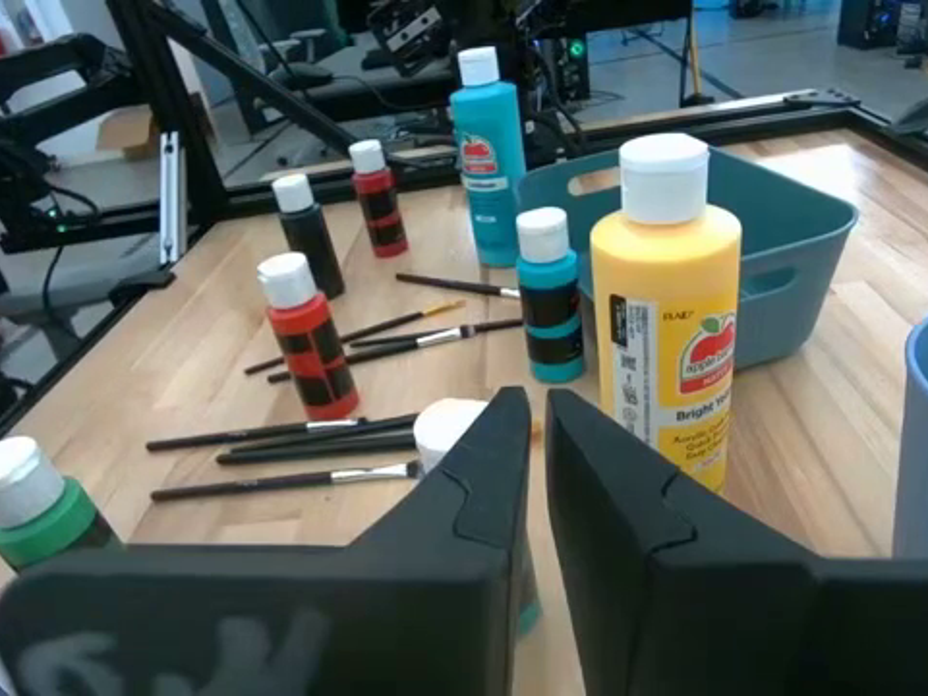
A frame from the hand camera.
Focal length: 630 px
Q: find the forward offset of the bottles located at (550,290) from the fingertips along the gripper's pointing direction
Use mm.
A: 236 millimeters
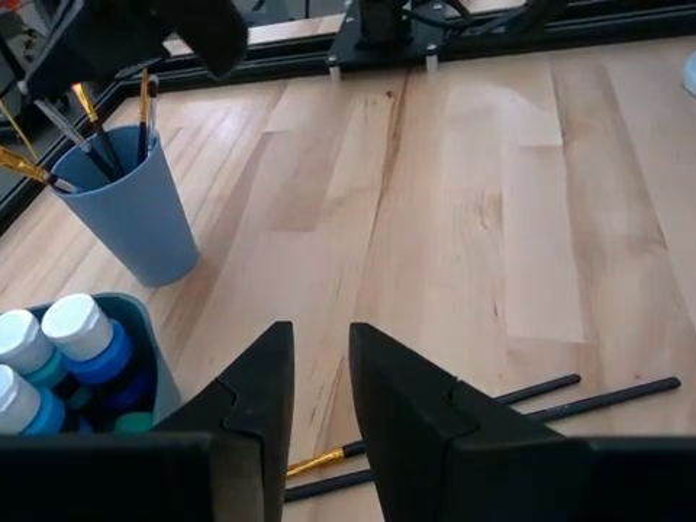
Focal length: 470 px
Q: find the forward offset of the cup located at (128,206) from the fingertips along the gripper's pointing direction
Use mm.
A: 211 millimeters
